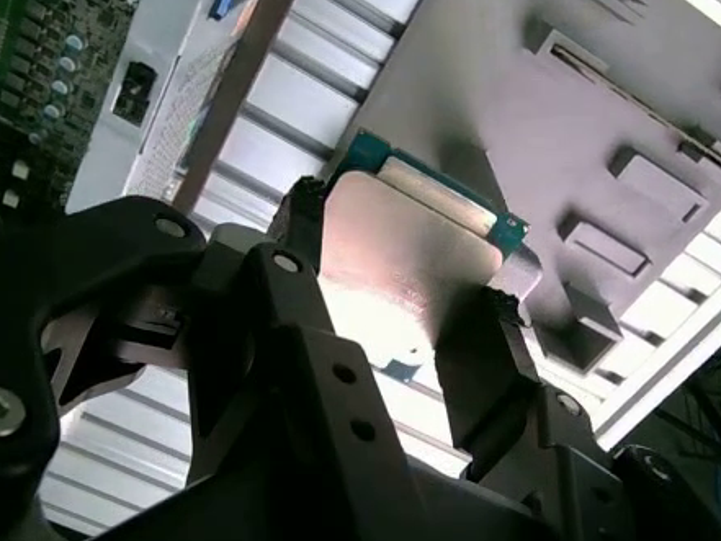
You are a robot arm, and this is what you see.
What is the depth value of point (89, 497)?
0.539 m
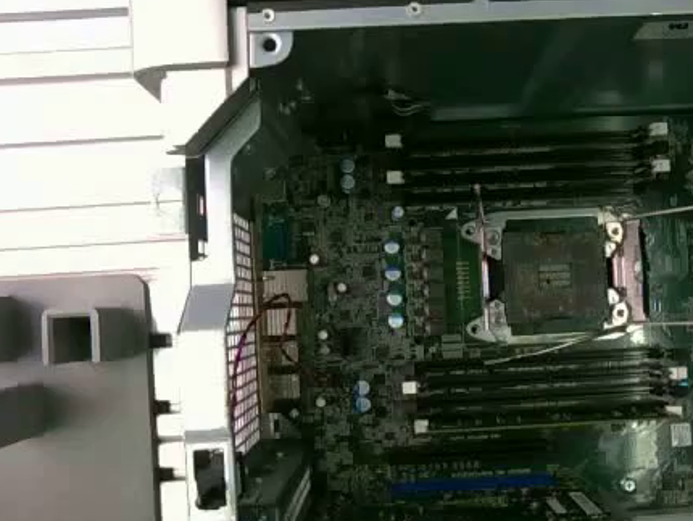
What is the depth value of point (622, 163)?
0.354 m
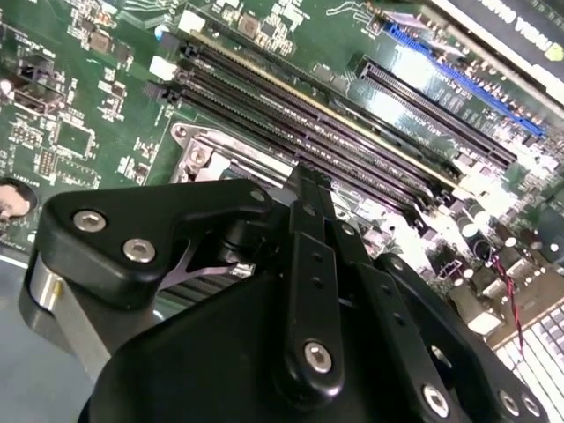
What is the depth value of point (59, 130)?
0.169 m
